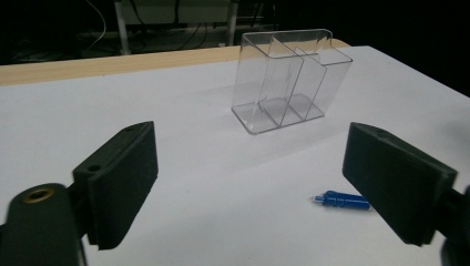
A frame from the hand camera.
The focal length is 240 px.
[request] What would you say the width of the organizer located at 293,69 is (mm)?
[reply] Approximately 134mm
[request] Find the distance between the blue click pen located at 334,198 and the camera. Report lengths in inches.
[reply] Approximately 9.1in
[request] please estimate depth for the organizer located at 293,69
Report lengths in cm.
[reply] Approximately 24.9cm
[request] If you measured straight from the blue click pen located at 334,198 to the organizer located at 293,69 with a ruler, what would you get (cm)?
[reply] Approximately 13.6cm
